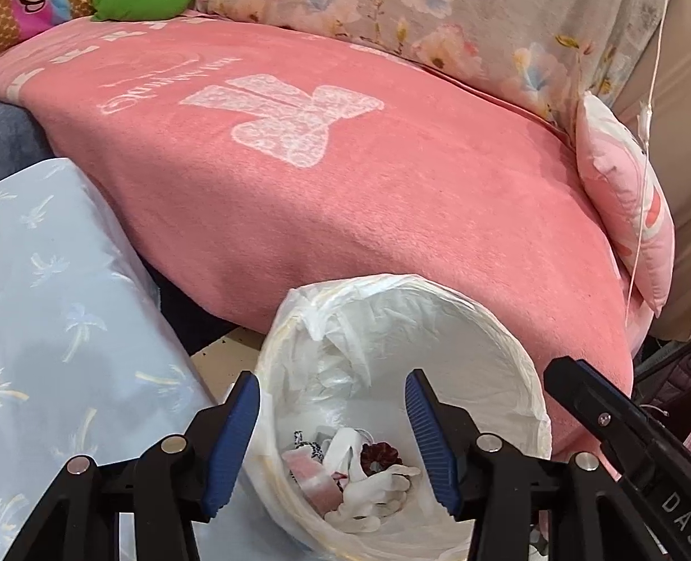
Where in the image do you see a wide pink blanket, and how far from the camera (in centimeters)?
(383, 214), 32.0 centimeters

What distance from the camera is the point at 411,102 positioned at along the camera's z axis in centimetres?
53.6

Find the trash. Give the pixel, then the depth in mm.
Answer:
(360,475), 384 mm

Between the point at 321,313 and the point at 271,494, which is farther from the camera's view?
the point at 321,313

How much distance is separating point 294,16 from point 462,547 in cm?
110.3

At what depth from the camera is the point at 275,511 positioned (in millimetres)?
160

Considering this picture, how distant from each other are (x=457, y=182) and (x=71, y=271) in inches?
16.93

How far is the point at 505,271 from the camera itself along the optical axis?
0.32 metres

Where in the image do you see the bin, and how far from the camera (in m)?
(512, 360), 0.288 m

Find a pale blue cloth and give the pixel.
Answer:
(23, 349)

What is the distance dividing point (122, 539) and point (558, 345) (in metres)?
0.40

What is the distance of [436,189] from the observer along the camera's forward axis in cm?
37.8

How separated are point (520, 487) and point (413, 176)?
14.32 inches

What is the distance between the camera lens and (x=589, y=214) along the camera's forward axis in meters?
0.49

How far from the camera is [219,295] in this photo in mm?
415

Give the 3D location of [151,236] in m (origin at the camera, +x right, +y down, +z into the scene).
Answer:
(-0.265, -0.062, 0.419)

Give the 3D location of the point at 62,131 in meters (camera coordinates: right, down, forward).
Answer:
(-0.440, -0.239, 0.367)

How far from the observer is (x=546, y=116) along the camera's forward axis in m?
0.70

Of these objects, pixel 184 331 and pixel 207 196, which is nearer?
pixel 207 196

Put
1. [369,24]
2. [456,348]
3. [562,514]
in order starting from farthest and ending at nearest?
[369,24]
[456,348]
[562,514]

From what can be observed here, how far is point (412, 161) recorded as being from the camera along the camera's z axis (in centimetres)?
40.4
